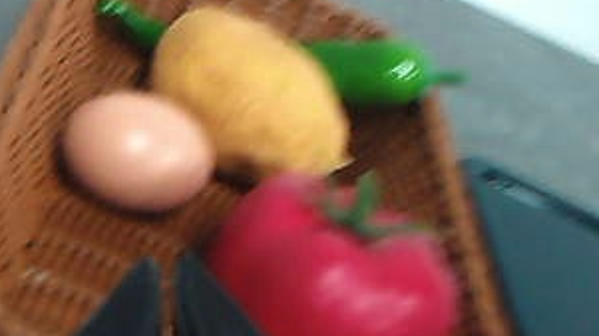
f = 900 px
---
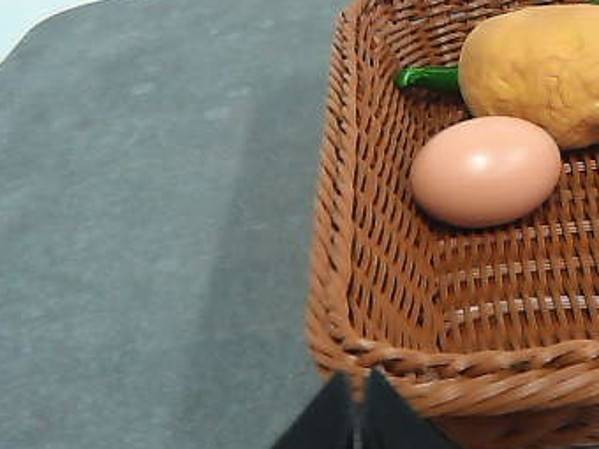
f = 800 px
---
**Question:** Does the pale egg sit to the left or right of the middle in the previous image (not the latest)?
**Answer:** Left.

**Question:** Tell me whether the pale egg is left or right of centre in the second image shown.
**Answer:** Right.

